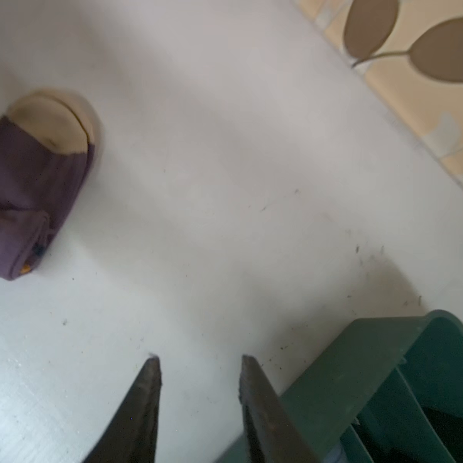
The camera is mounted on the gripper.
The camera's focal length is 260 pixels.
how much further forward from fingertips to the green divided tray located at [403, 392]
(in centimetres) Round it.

Roughly 7cm

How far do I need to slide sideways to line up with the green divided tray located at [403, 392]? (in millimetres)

164mm to the right

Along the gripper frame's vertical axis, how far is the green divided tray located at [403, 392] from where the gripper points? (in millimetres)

119mm down

